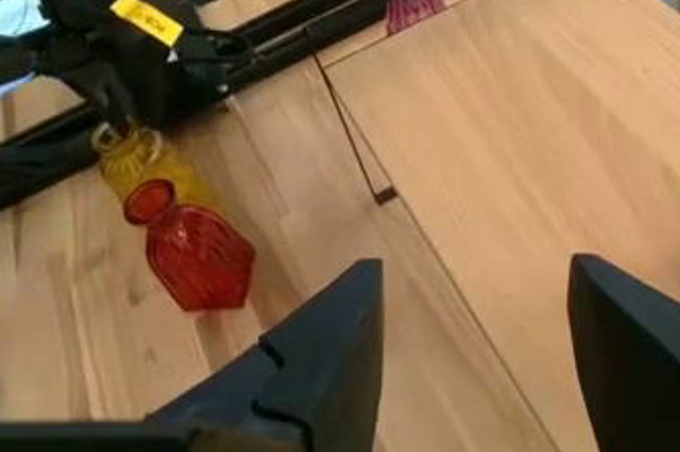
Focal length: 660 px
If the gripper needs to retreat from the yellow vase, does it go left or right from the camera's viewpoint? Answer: right
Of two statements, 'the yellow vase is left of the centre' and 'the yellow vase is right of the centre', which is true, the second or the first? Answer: the first
